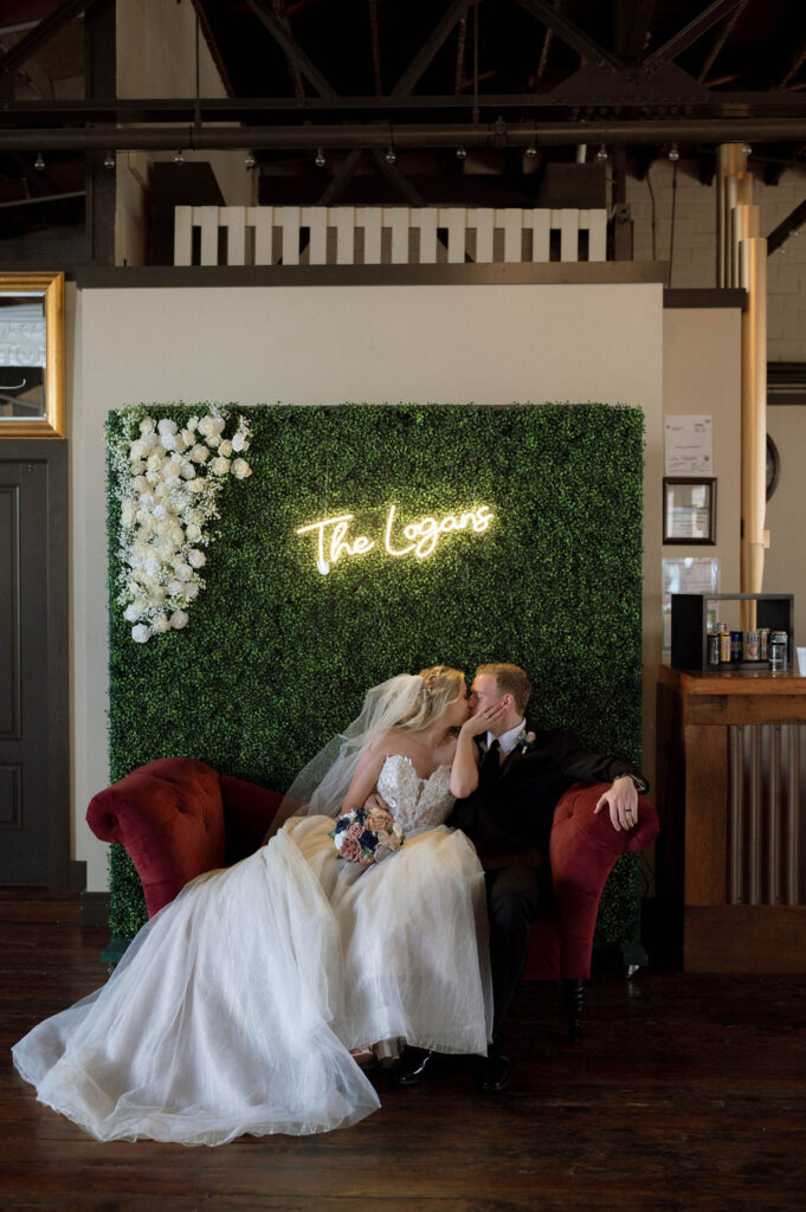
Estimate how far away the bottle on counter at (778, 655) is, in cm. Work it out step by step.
Edges: (778, 631), (779, 673)
True size ≈ 19.5 cm
Apparent size = √((779 - 778)² + (673 - 631)²) = 42 px
Focal length ≈ 970 px
Depth = focal length · true size / apparent size = 970 · 19.5 / 42 = 450.4 cm
